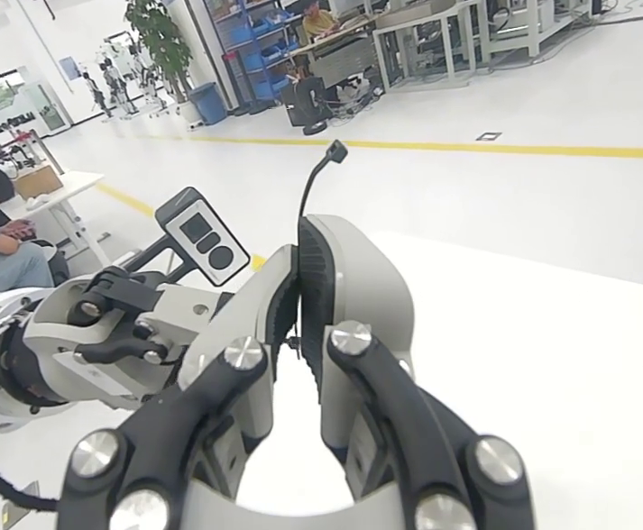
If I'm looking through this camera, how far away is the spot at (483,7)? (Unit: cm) ~342.2 centimetres
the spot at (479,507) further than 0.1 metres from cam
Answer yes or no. No
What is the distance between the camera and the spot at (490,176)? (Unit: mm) ~2267 millimetres
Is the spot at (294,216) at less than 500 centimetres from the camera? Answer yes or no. Yes
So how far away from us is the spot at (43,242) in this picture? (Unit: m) ~2.654 metres
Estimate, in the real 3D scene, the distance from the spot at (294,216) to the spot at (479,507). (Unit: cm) ~252.3 centimetres
